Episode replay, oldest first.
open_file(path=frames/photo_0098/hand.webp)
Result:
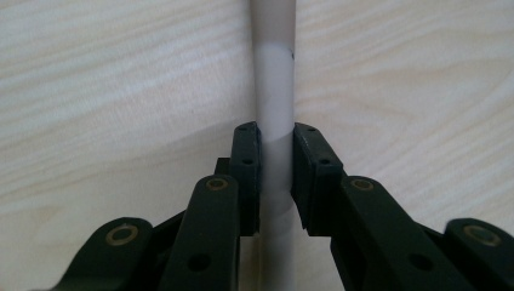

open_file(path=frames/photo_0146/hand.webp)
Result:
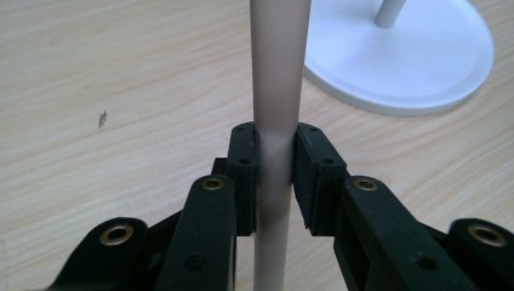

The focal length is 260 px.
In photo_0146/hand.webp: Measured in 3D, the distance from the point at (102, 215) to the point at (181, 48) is 16 centimeters.
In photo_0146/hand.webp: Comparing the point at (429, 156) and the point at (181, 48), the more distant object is the point at (181, 48).
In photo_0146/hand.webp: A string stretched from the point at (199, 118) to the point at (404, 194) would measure 17 centimeters.
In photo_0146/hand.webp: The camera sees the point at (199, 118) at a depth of 22 centimeters.
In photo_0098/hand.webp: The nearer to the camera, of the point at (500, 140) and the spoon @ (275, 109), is the spoon @ (275, 109).
